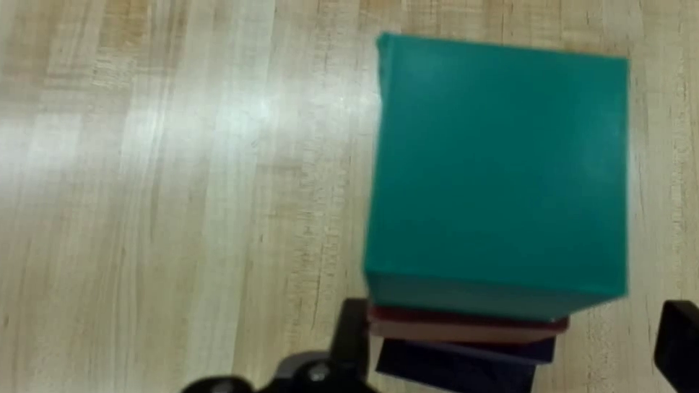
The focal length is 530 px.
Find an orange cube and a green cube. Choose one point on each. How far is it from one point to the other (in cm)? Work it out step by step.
Orange cube: pixel (460, 331), depth ~ 14.4 cm
Green cube: pixel (497, 167), depth ~ 9.2 cm
Difference across the image ~ 3.5 cm
Depth difference = 14.4 - 9.2 = 5.2 cm
Straight-line distance = sqrt(difference across the image**2 + depth difference**2) = sqrt(3.5**2 + 5.2**2) = 6.3 cm
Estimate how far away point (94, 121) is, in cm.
31.3
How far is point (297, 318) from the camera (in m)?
0.297
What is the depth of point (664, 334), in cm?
15.6
